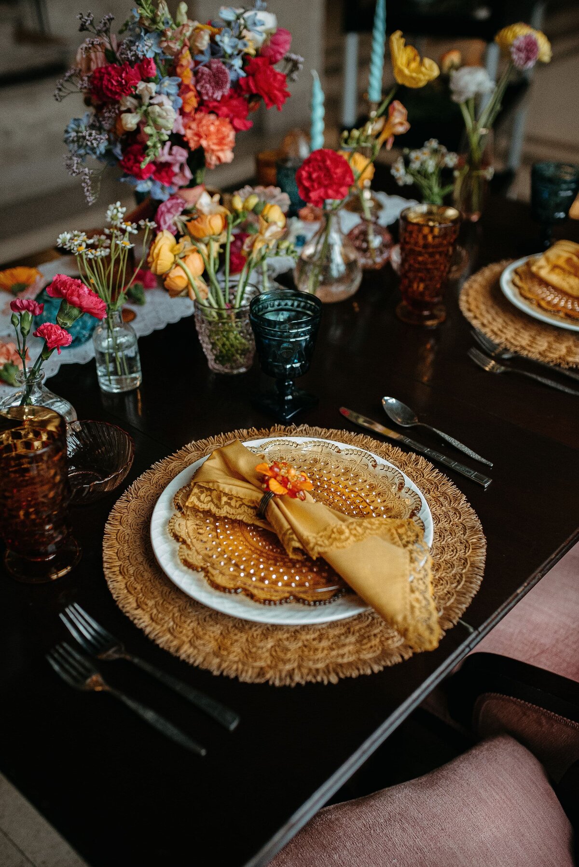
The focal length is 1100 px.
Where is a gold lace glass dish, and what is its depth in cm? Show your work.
Location: (261, 546)
Edges: (192, 569), (398, 472)
Size in the image = √((398 - 192)² + (569 - 472)²) = 228 px
Real size ≈ 22.6 cm
Depth = focal length · real size / size in the image = 1100 · 22.6 / 228 = 109.0 cm
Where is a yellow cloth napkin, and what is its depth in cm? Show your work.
Location: (331, 537)
Edges: (202, 465), (435, 607)
Size in the image = √((435 - 202)² + (607 - 465)²) = 273 px
Real size ≈ 25.4 cm
Depth = focal length · real size / size in the image = 1100 · 25.4 / 273 = 102.3 cm
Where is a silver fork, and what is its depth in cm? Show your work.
Location: (118, 651)
Edges: (59, 615), (236, 724)
Size in the image = √((236 - 59)² + (724 - 615)²) = 208 px
Real size ≈ 19.0 cm
Depth = focal length · real size / size in the image = 1100 · 19.0 / 208 = 100.5 cm
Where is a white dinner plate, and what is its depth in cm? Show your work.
Location: (240, 600)
Edges: (156, 556), (430, 545)
Size in the image = √((430 - 156)² + (556 - 545)²) = 274 px
Real size ≈ 25.3 cm
Depth = focal length · real size / size in the image = 1100 · 25.3 / 274 = 101.6 cm
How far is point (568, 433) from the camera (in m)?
1.314
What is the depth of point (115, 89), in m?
1.408
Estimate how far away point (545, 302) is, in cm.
154.4
